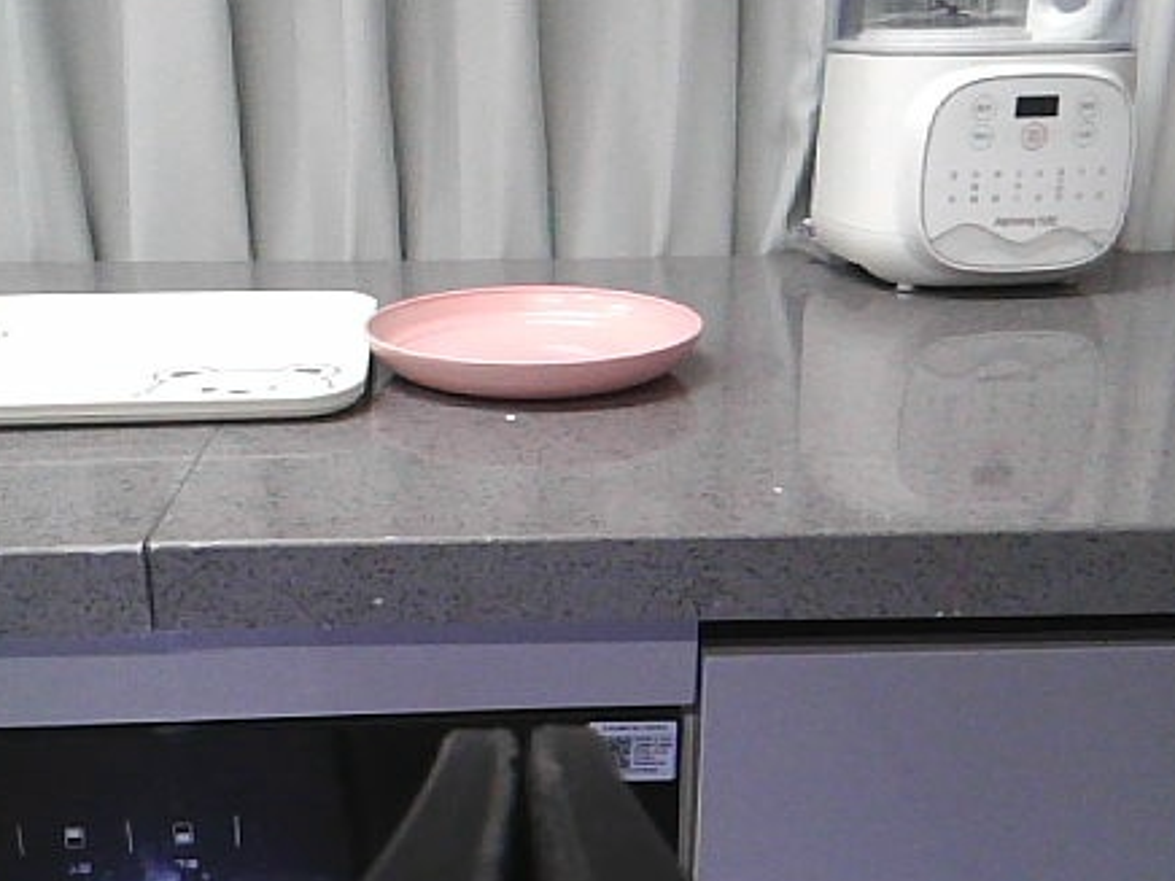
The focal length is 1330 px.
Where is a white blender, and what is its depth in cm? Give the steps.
Location: (976, 130)
Edge pixels: (826, 84), (1130, 91)
Apparent size = √((1130 − 826)² + (91 − 84)²) = 304 px
Real size ≈ 21.1 cm
Depth = focal length × real size / apparent size = 1330 × 21.1 / 304 = 92.3 cm
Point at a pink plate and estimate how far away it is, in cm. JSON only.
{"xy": [510, 340], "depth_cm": 83.3}
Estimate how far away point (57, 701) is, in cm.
57.3
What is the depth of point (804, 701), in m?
0.585
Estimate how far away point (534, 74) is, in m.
1.094
